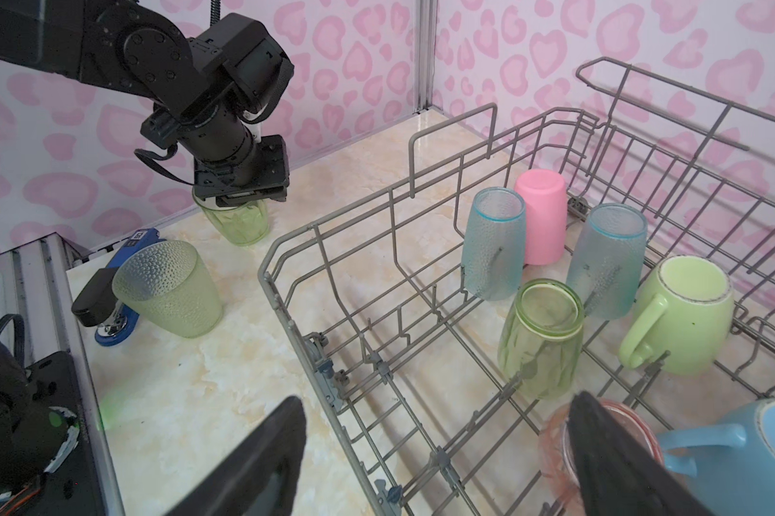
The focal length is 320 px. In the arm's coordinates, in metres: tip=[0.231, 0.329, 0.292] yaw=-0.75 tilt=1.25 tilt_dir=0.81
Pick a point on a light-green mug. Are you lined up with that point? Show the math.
Light-green mug: at (685, 304)
Going straight down, the gripper lands: below the picture
Error right in the picture ≈ 0.239 m
Error up in the picture ≈ 0.130 m
Picture right, in the arm's axes = (cos(yaw), sin(yaw)) = (cos(-0.75), sin(-0.75)) = (0.732, -0.682)
Picture up, in the arm's axes = (-sin(yaw), cos(yaw)) = (0.682, 0.732)
Move = error right * picture right + error up * picture up = 0.239 * (0.732, -0.682) + 0.130 * (0.682, 0.732) = (0.264, -0.068) m
New position = tip + move = (0.231, 0.329) + (0.264, -0.068) = (0.495, 0.261) m
Distance to move = sqrt(0.264^2 + (-0.068)^2) = 0.273 m
Lined up (within 0.02 m)? 0.273 >= 0.02, so no
